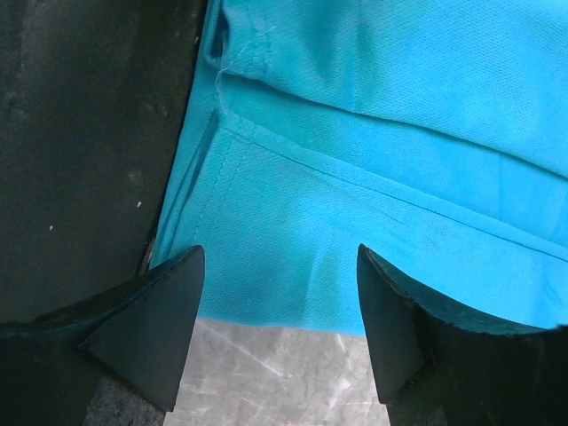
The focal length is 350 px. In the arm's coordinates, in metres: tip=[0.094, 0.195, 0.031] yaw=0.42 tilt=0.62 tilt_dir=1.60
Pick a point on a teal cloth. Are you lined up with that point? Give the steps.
Teal cloth: pixel (399, 128)
Spot straight below the gripper: (268, 236)
Offset right in the image ≈ 0.067 m
Offset up in the image ≈ 0.050 m
Image right, in the arm's axes = (cos(yaw), sin(yaw)) = (cos(0.42), sin(0.42)) = (0.913, 0.408)
Image up, in the arm's axes = (-sin(yaw), cos(yaw)) = (-0.408, 0.913)
Move = offset right * image right + offset up * image up = 0.067 * (0.913, 0.408) + 0.050 * (-0.408, 0.913) = (0.041, 0.073) m
New position = tip + move = (0.094, 0.195) + (0.041, 0.073) = (0.135, 0.268) m
Distance to move = sqrt(0.041^2 + 0.073^2) = 0.084 m
Lined up (within 0.02 m)? 0.084 >= 0.02, so no
